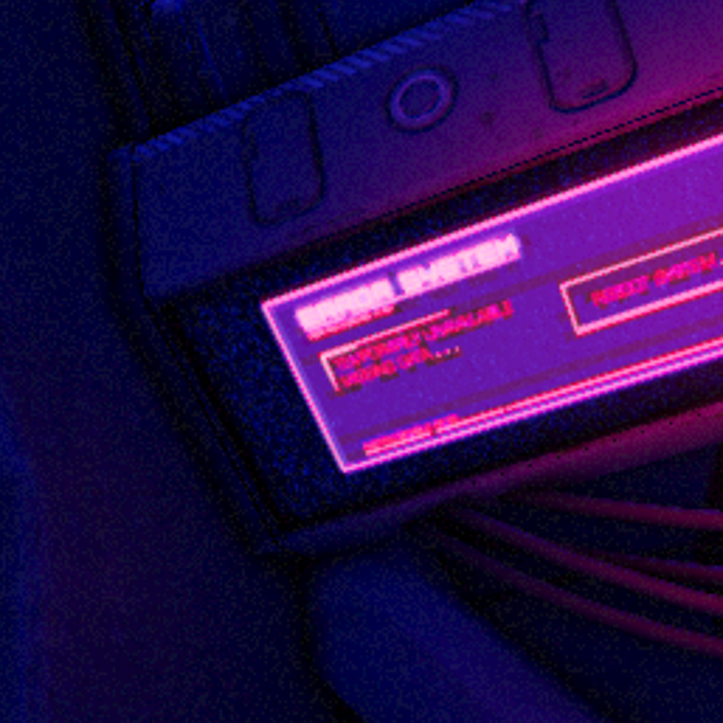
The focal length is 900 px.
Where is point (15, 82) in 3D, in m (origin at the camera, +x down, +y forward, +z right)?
(-1.24, 4.63, -1.54)

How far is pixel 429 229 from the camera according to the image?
14.2 feet

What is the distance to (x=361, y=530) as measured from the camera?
5.02 meters

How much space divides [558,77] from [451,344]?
1317 mm

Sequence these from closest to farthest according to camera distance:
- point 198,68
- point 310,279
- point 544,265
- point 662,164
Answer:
point 662,164 → point 544,265 → point 310,279 → point 198,68

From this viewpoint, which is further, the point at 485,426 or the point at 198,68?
the point at 198,68

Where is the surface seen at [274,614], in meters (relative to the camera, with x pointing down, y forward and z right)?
(1.43, 5.02, -0.46)

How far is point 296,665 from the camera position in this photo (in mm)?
5039

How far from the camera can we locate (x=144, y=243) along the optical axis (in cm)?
482

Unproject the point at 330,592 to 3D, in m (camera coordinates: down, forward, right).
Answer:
(1.39, 5.33, -0.16)

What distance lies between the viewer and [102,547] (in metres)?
3.94

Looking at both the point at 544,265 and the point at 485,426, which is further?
the point at 485,426

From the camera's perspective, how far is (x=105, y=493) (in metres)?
4.09

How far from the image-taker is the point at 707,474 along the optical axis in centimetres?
657

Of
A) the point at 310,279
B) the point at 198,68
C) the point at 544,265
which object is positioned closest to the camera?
the point at 544,265

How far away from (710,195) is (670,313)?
567mm

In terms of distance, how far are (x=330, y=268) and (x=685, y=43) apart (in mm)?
1889

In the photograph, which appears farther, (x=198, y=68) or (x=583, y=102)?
(x=198, y=68)

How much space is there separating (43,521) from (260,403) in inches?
55.5

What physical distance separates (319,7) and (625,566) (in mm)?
3482

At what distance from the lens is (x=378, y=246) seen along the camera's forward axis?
4.41m

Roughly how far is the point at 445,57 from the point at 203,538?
263 cm

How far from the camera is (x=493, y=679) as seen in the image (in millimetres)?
4833
